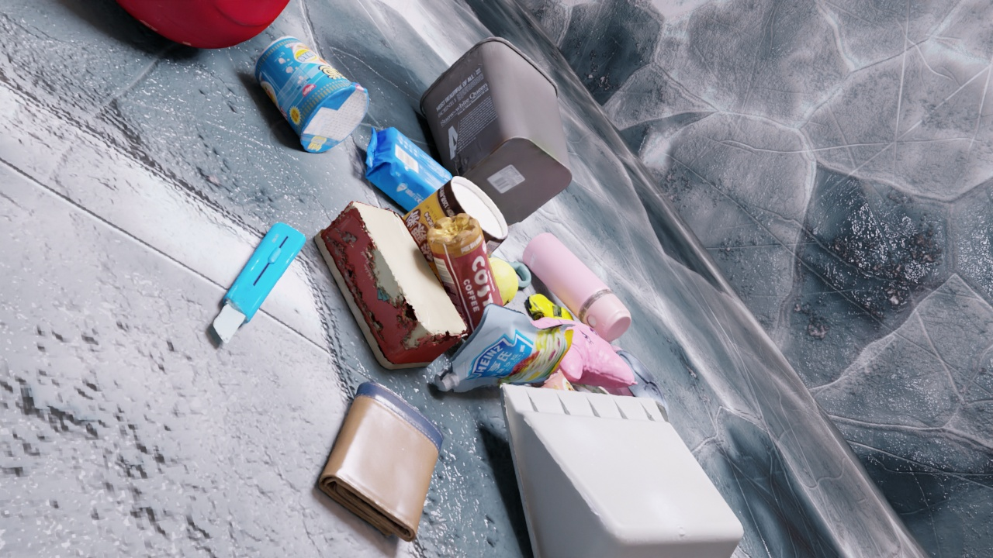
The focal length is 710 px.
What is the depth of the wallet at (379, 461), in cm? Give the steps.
Edges: (409, 403), (360, 518)
Physical size across the line of sight ≈ 10.1 cm
Size in pixels = sqrt((409 - 360)^2 + (518 - 403)^2) = 125 px
Distance from the camera = focal length * physical size / size in pixels = 710 * 10.1 / 125 = 57.4 cm
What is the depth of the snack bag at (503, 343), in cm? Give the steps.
Edges: (434, 384), (572, 331)
Physical size across the line of sight ≈ 15.9 cm
Size in pixels = sqrt((572 - 434)^2 + (384 - 331)^2) = 148 px
Distance from the camera = focal length * physical size / size in pixels = 710 * 15.9 / 148 = 76.3 cm
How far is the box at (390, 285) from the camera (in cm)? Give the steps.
Edges: (343, 209), (434, 361)
Physical size across the line of sight ≈ 17.8 cm
Size in pixels = sqrt((434 - 343)^2 + (361 - 209)^2) = 177 px
Distance from the camera = focal length * physical size / size in pixels = 710 * 17.8 / 177 = 71.4 cm
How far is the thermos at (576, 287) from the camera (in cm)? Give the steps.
Edges: (529, 241), (624, 332)
Physical size across the line of sight ≈ 20.1 cm
Size in pixels = sqrt((624 - 529)^2 + (332 - 241)^2) = 132 px
Distance from the camera = focal length * physical size / size in pixels = 710 * 20.1 / 132 = 108.1 cm
